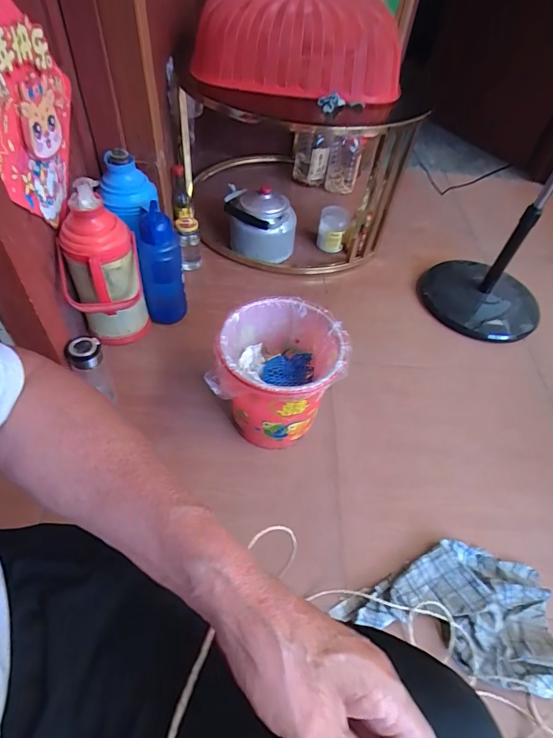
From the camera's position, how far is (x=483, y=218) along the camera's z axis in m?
1.456

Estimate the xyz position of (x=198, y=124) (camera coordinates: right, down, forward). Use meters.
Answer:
(-0.273, -0.859, 1.453)

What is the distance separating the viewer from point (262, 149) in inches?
66.27

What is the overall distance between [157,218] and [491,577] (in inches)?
39.53

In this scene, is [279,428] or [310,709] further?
[279,428]

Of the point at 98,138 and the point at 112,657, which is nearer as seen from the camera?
the point at 112,657

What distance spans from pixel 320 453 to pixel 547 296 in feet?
3.003

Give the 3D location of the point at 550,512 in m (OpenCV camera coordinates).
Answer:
(0.584, 0.305, 0.882)

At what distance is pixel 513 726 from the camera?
2.181ft

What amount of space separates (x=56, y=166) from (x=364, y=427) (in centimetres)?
86.7

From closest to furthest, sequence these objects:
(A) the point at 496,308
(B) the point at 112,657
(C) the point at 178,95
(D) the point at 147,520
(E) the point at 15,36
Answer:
(D) the point at 147,520
(B) the point at 112,657
(E) the point at 15,36
(C) the point at 178,95
(A) the point at 496,308

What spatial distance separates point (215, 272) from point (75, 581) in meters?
1.072

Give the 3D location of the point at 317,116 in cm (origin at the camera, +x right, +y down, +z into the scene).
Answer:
(11.3, -69.2, 113.5)

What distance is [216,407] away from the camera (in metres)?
0.998

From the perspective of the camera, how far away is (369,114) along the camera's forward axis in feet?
3.825

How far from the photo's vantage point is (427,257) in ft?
4.670

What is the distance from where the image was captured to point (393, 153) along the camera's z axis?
1174mm

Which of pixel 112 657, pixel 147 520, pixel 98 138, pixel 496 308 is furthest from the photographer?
pixel 496 308

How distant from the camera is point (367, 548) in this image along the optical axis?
0.815 metres

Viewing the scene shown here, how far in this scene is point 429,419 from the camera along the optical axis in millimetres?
991

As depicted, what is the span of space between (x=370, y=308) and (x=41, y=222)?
90.3 centimetres

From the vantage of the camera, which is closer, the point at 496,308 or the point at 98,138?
the point at 98,138

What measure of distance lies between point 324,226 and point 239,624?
4.530ft
